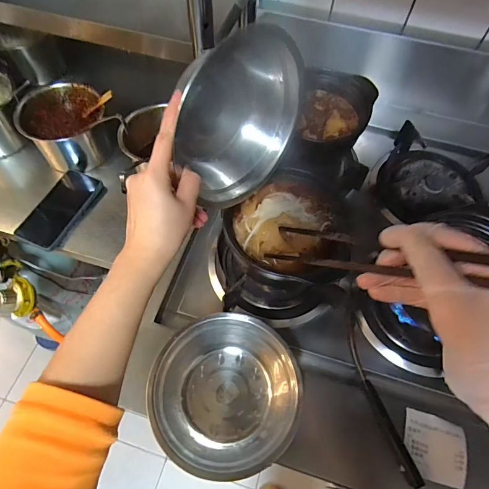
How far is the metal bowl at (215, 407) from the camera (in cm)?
48.0
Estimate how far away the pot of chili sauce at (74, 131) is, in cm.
68.3
